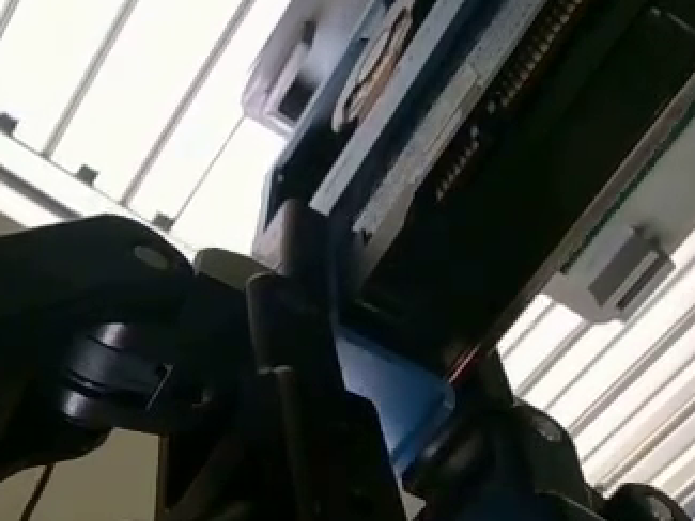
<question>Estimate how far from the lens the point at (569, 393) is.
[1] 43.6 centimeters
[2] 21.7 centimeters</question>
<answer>1</answer>
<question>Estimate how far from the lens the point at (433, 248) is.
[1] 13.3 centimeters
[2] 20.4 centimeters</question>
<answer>1</answer>
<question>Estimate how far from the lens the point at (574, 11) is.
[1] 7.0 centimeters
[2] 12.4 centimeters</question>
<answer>2</answer>
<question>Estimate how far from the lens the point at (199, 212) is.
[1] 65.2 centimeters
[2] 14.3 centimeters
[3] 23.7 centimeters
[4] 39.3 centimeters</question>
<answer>4</answer>
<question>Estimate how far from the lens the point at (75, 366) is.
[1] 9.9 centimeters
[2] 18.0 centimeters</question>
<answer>1</answer>
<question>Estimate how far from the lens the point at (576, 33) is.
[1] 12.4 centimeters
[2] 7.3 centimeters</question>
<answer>1</answer>
